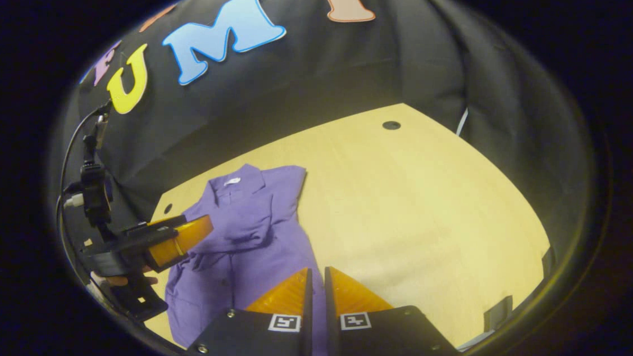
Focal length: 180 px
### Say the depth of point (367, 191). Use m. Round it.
0.35 meters

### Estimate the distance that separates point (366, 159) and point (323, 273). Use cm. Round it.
30 centimeters

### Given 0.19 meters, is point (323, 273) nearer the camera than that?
No

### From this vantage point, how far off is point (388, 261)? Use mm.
230 millimeters

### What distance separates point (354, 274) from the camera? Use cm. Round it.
23 centimeters

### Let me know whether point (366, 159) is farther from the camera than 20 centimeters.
Yes

